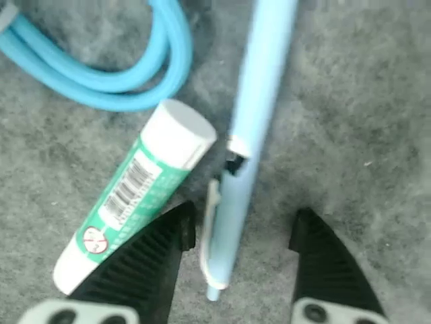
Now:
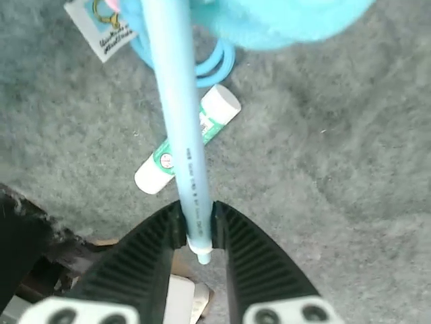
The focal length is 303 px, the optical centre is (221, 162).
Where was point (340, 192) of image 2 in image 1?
[409, 265]
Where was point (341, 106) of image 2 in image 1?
[396, 117]
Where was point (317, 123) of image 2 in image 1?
[357, 151]
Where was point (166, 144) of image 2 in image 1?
[95, 215]
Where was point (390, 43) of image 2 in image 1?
out of view
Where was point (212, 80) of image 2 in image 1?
[159, 96]
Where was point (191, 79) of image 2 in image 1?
moved
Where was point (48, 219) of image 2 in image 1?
out of view
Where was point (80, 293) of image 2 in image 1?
on the gripper
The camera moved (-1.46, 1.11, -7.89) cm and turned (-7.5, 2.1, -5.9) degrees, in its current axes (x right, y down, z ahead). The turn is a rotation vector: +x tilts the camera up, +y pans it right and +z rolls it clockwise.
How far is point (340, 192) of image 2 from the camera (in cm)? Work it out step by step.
Match in image 1: (409, 265)
Lens distortion: small
Corrected for the turn = (409, 265) rotated by (7.5, -2.1, 5.9) degrees = (378, 238)
Shift in y = 238 − 192 = 46 px
Pixels from centre = 238 − 162 = 76 px
Depth = (focal length × move down − pixels from centre × move ahead) ÷ shift = (303 × 1.11 − 76 × (-7.89)) ÷ 46 = (336.33 − (-599.64)) ÷ 46 = 935.97 ÷ 46 = 20.3 cm
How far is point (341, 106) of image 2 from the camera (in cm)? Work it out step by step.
Match in image 1: (396, 117)
Lens distortion: small
Corrected for the turn = (396, 117) rotated by (7.5, -2.1, 5.9) degrees = (391, 95)
Shift in x = 391 − 341 = 50 px
Pixels from centre = 391 − 221 = 170 px
Depth = (focal length × move right − pixels from centre × move ahead) ÷ shift = (303 × (-1.46) − 170 × (-7.89)) ÷ 50 = (-442.38 − (-1341.3)) ÷ 50 = 898.92 ÷ 50 = 18.0 cm
